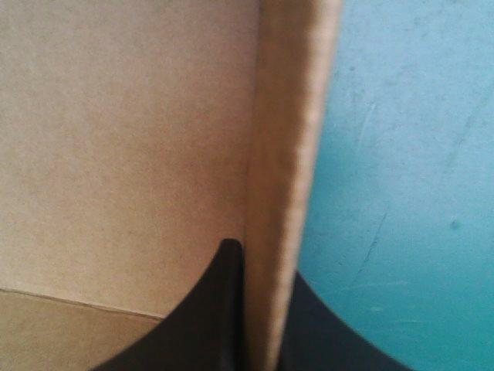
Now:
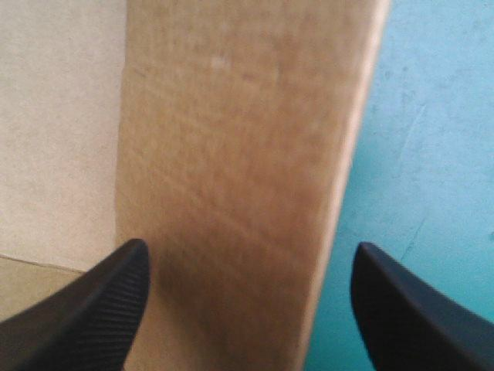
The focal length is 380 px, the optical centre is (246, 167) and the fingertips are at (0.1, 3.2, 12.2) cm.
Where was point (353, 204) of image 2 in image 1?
[314, 205]
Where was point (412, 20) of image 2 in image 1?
[355, 21]
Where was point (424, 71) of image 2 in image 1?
[371, 70]
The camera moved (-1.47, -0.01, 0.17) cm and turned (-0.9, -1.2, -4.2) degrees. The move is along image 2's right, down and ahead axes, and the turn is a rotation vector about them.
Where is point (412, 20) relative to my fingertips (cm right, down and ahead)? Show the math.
Same point in image 1: (355, 21)
Lens distortion: small
With the camera's turn undone = (355, 21) rotated by (0.9, 1.2, 4.2) degrees = (375, 22)
Parallax in x = 375 - 412 = -37 px
Pixels from centre = 375 - 246 = 129 px
Depth = (focal length * move right - pixels from centre * move ahead) / parallax = (380 * (-1.47) - 129 * 0.17) / (-37) = (-558.6 - 21.93) / (-37) = -580.53 / (-37) = 15.7 cm
Right of the camera = (x - centre x) * depth / focal length = (412 - 246) * 15.7 / 380 = 6.9 cm
Down from the camera = (y - centre y) * depth / focal length = (20 - 167) * 15.7 / 380 = -6.1 cm
Offset = (right, down, depth) - fingertips = (6.9, -6.1, 15.7) - (0.1, 3.2, 12.2) = (6.8, -9.3, 3.5) cm
If I closed now, would that point be between the fingertips? no
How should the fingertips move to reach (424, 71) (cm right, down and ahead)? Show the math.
Same point in image 1: (371, 70)
Lens distortion: small
With the camera's turn undone = (371, 70) rotated by (0.9, 1.2, 4.2) degrees = (387, 73)
Parallax in x = 387 - 424 = -37 px
Pixels from centre = 387 - 246 = 141 px
Depth = (focal length * move right - pixels from centre * move ahead) / parallax = (380 * (-1.47) - 141 * 0.17) / (-37) = (-558.6 - 23.97) / (-37) = -582.57 / (-37) = 15.7 cm
Right of the camera = (x - centre x) * depth / focal length = (424 - 246) * 15.7 / 380 = 7.4 cm
Down from the camera = (y - centre y) * depth / focal length = (71 - 167) * 15.7 / 380 = -4.0 cm
Offset = (right, down, depth) - fingertips = (7.4, -4.0, 15.7) - (0.1, 3.2, 12.2) = (7.3, -7.2, 3.5) cm
If I closed now, would that point be between the fingertips? no
